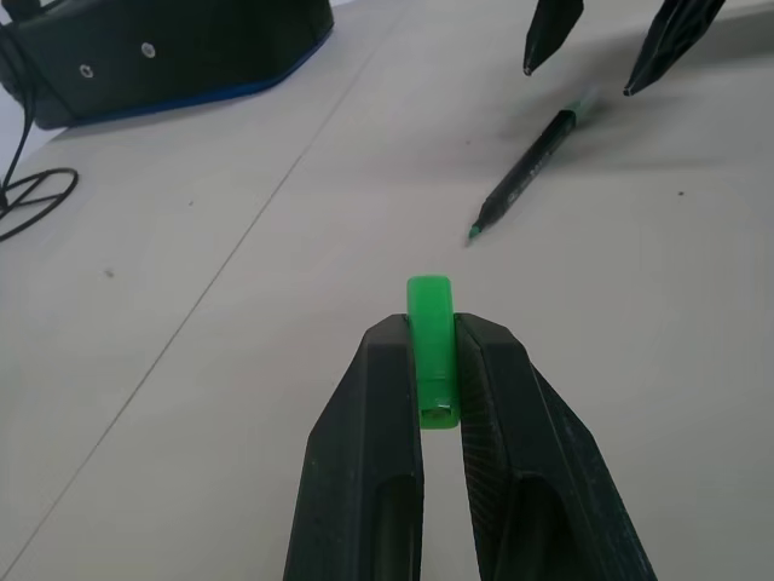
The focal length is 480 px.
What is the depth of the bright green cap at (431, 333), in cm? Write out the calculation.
True size ≈ 3.0 cm
Opposite edges: (427, 276), (440, 427)
Size in pixels = √((440 − 427)² + (427 − 276)²) = 152 px
Distance = focal length × true size / size in pixels = 480 × 3.0 / 152 = 9.5 cm
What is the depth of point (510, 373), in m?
0.073
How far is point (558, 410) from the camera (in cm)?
6.8
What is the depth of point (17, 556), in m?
0.166
